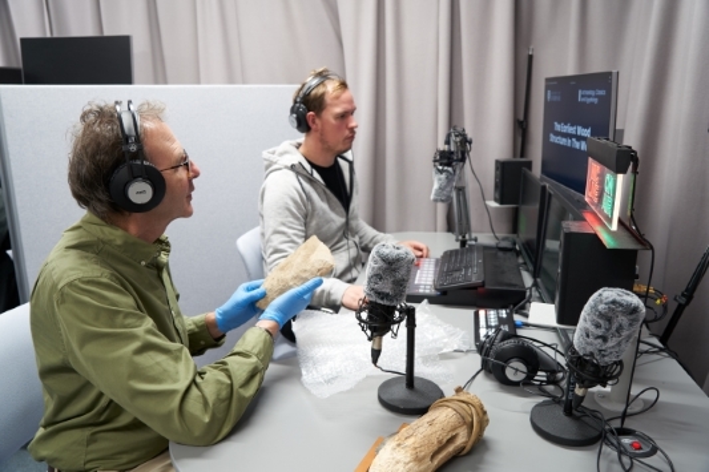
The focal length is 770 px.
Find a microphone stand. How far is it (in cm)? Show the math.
Pixel: (409, 384)
Opposite edges: (409, 414), (410, 305)
Apparent size = √((410 - 409)² + (414 - 305)²) = 109 px
True size ≈ 22.3 cm
Depth = focal length × true size / apparent size = 770 × 22.3 / 109 = 157.5 cm
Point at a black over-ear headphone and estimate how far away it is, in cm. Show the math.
Pixel: (135, 169)
Opposite edges: (128, 101), (141, 212)
Apparent size = √((141 - 128)² + (212 - 101)²) = 112 px
True size ≈ 22.2 cm
Depth = focal length × true size / apparent size = 770 × 22.2 / 112 = 152.6 cm
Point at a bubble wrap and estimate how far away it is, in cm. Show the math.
Pixel: (353, 350)
Opposite edges: (298, 353), (470, 345)
Apparent size = √((470 - 298)² + (353 - 345)²) = 172 px
True size ≈ 39.6 cm
Depth = focal length × true size / apparent size = 770 × 39.6 / 172 = 177.3 cm
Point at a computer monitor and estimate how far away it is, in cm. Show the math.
Pixel: (576, 122)
Opposite edges: (558, 181), (592, 73)
Apparent size = √((592 - 558)² + (181 - 73)²) = 113 px
True size ≈ 31.7 cm
Depth = focal length × true size / apparent size = 770 × 31.7 / 113 = 216.0 cm
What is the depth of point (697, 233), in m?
2.345
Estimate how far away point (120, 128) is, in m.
1.535
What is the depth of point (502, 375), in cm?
161.7
